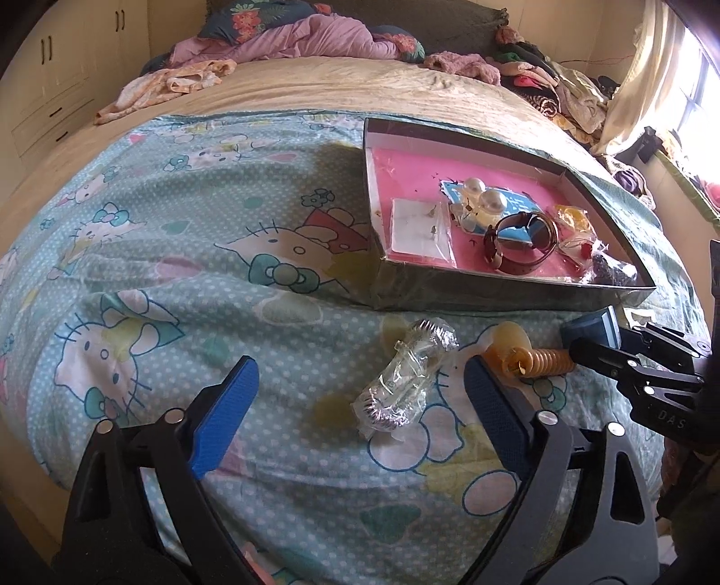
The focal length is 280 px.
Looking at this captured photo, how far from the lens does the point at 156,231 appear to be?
18.5 centimetres

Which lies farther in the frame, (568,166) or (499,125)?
(499,125)

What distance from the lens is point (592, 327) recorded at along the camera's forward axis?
135mm

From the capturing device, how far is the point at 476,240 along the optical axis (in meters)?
0.20

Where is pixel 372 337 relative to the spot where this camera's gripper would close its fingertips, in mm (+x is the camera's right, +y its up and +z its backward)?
(7, 8, -16)

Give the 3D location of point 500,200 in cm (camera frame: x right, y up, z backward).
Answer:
(11.0, 6.8, -18.9)

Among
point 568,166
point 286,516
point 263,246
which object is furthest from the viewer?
point 568,166

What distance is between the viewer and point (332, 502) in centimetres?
9.6

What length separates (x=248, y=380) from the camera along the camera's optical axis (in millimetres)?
96

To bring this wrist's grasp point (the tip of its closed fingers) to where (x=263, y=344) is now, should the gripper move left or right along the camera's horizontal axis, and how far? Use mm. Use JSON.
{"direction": "left", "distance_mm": 50}

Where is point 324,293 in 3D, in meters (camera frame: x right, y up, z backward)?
(-0.020, -0.004, -0.158)

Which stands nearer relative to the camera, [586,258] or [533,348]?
[533,348]

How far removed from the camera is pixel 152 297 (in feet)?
0.42

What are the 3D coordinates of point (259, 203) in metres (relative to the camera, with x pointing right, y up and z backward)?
(-0.082, 0.069, -0.211)

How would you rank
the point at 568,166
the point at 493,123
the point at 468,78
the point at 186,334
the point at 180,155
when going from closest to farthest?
the point at 186,334 → the point at 180,155 → the point at 568,166 → the point at 493,123 → the point at 468,78

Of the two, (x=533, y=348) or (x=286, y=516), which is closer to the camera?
(x=286, y=516)

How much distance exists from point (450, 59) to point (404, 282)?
1.51 metres

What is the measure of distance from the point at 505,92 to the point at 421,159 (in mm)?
1195

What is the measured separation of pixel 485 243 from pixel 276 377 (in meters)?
0.17

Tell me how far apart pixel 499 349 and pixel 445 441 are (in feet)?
0.20

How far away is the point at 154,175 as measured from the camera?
8.87 inches

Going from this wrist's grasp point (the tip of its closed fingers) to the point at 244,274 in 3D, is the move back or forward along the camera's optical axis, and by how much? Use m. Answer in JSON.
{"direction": "forward", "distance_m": 0.028}

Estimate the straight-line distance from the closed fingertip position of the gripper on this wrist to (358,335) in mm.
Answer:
17

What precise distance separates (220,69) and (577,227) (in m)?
1.12

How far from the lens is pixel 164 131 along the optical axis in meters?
0.32

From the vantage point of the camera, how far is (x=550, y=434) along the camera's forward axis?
55 mm

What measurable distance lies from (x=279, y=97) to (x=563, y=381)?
58.8 cm
